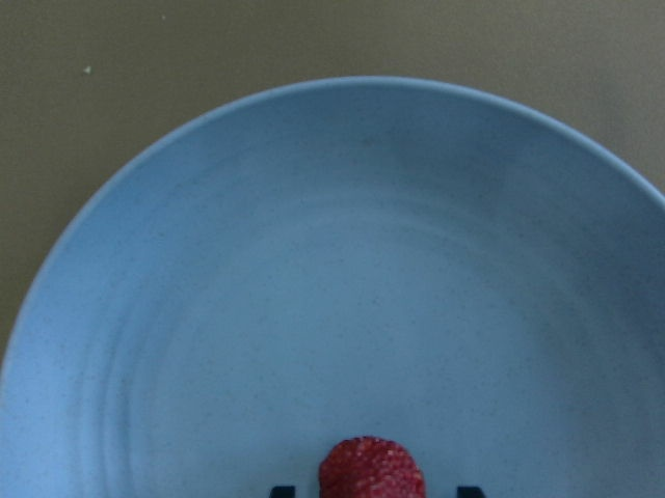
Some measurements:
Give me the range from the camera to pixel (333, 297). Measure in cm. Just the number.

16.0

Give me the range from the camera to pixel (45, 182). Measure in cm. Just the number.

17.9

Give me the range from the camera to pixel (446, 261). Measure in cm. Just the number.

15.7

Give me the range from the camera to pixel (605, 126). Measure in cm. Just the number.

15.6

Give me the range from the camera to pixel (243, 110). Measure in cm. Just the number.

14.0

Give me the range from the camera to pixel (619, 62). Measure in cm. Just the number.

15.6

